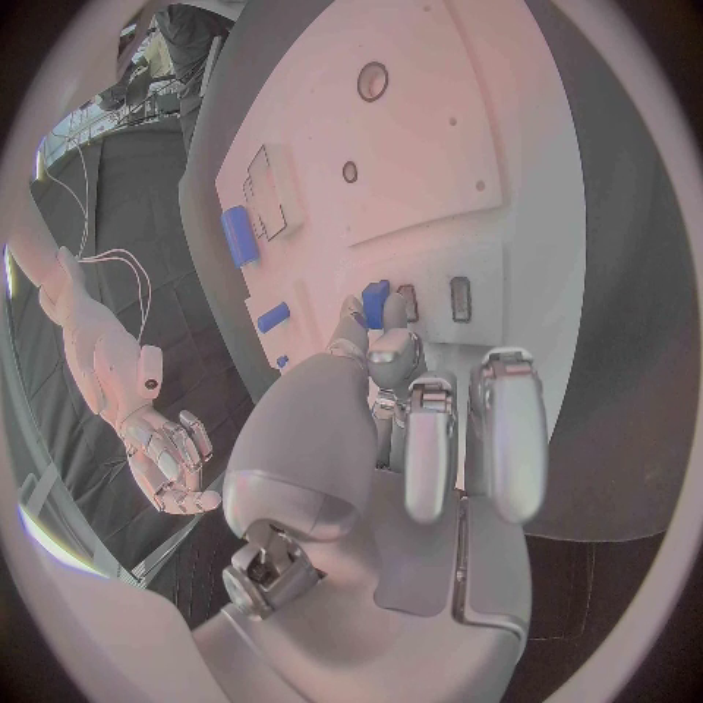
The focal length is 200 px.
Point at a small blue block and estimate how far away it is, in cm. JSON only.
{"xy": [235, 220], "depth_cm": 20.2}
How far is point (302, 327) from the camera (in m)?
0.222
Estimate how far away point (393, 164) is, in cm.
10.0
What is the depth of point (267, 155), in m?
0.135
